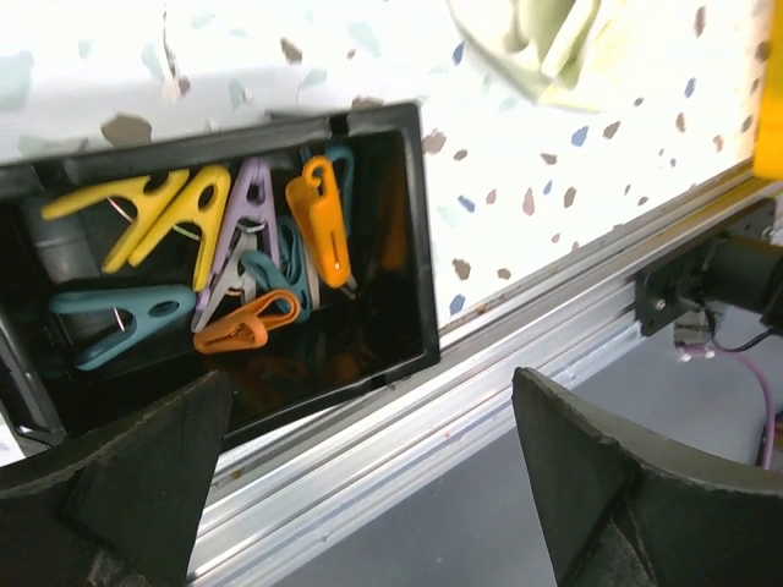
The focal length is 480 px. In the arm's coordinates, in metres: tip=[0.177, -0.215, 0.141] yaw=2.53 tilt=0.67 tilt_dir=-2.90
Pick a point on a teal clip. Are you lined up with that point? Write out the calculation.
Teal clip: pixel (153, 306)
Where the gripper would land, going straight down: (284, 283)
Error right in the picture: about -0.058 m
Error up in the picture: about -0.006 m
Picture right, in the arm's axes = (cos(yaw), sin(yaw)) = (cos(2.53), sin(2.53)) = (-0.819, 0.574)
Picture up, in the arm's axes = (-sin(yaw), cos(yaw)) = (-0.574, -0.819)
Move = error right * picture right + error up * picture up = -0.058 * (-0.819, 0.574) + (-0.006) * (-0.574, -0.819) = (0.051, -0.028) m
New position = tip + move = (0.177, -0.215) + (0.051, -0.028) = (0.228, -0.243) m
Distance to move = sqrt(0.051^2 + (-0.028)^2) = 0.058 m
Lined up (within 0.02 m)? 0.058 >= 0.02, so no
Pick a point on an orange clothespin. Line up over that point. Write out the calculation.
Orange clothespin: pixel (240, 330)
Where the gripper would land, going straight down: (284, 283)
Error right in the picture: about -0.023 m
Error up in the picture: about -0.017 m
Picture right, in the arm's axes = (cos(yaw), sin(yaw)) = (cos(2.53), sin(2.53)) = (-0.819, 0.574)
Picture up, in the arm's axes = (-sin(yaw), cos(yaw)) = (-0.574, -0.819)
Move = error right * picture right + error up * picture up = -0.023 * (-0.819, 0.574) + (-0.017) * (-0.574, -0.819) = (0.029, 0.001) m
New position = tip + move = (0.177, -0.215) + (0.029, 0.001) = (0.206, -0.214) m
Distance to move = sqrt(0.029^2 + 0.001^2) = 0.029 m
Lined up to begin with (within 0.02 m)? 0.029 >= 0.02, so no
